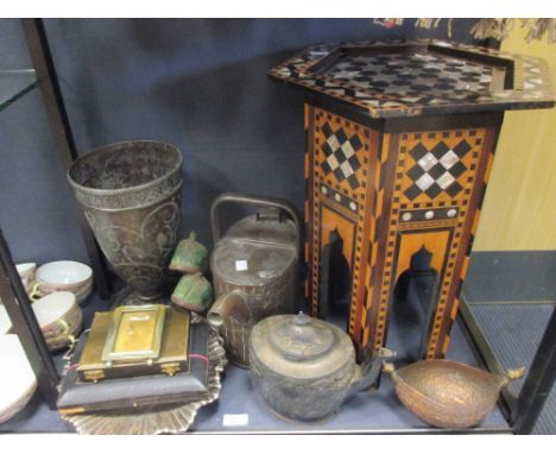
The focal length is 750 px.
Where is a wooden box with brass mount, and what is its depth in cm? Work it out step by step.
Location: (136, 342)
Endpoints: (81, 357), (188, 329)
Span in pixels = √((188 − 81)² + (357 − 329)²) = 111 px
Physical span ≈ 15.8 cm
Distance from the camera = focal length × physical span / span in pixels = 750 × 15.8 / 111 = 106.8 cm
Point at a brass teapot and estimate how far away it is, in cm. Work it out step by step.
Location: (307, 366)
Endpoints: (250, 352), (374, 382)
Span in pixels = √((374 − 250)² + (382 − 352)²) = 128 px
Physical span ≈ 17.3 cm
Distance from the camera = focal length × physical span / span in pixels = 750 × 17.3 / 128 = 101.4 cm
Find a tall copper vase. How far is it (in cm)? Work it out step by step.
Location: (132, 209)
Endpoints: (120, 143), (149, 300)
Span in pixels = √((149 − 120)² + (300 − 143)²) = 160 px
Physical span ≈ 24.2 cm
Distance from the camera = focal length × physical span / span in pixels = 750 × 24.2 / 160 = 113.4 cm
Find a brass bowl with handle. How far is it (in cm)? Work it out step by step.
Location: (448, 391)
Endpoints: (395, 386), (520, 377)
Span in pixels = √((520 − 395)² + (386 − 377)²) = 125 px
Physical span ≈ 17.7 cm
Distance from the camera = focal length × physical span / span in pixels = 750 × 17.7 / 125 = 106.2 cm
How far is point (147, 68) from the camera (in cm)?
117.7
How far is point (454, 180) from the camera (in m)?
0.95
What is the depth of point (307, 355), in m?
0.99
